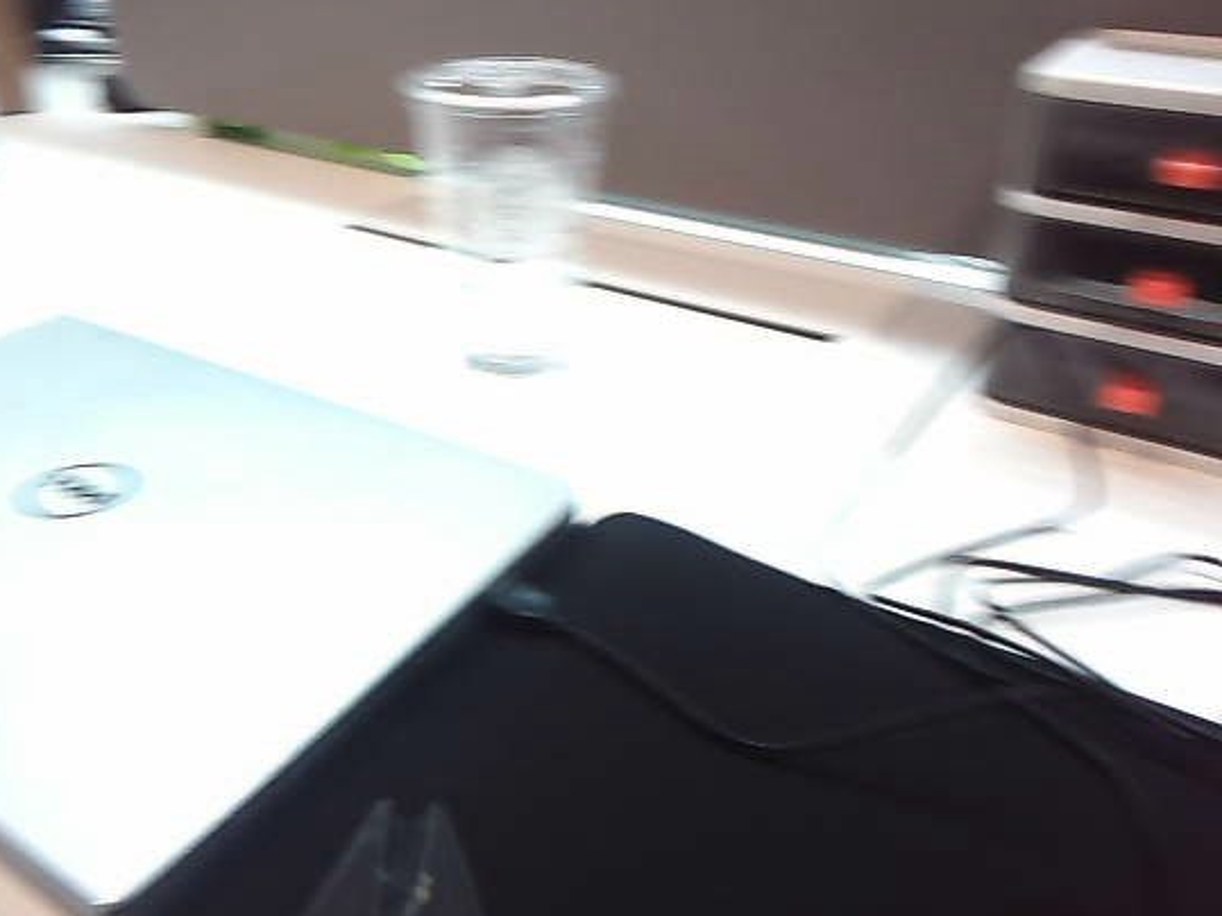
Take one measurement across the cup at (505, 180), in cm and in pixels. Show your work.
Actual span ~ 15.0 cm
Endpoints: (505, 57), (505, 372)
Apparent span = 372 - 57 = 315 px
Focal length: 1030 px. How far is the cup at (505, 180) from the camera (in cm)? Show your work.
Depth = focal length * actual span / apparent span = 1030 * 15.0 / 315 = 49.0 cm
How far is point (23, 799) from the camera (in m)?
0.269
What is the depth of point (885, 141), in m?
0.638
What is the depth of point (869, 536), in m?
0.408
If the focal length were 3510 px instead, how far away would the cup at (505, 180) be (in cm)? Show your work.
Depth = focal length * actual span / apparent span = 3510 * 15.0 / 315 = 167.1 cm
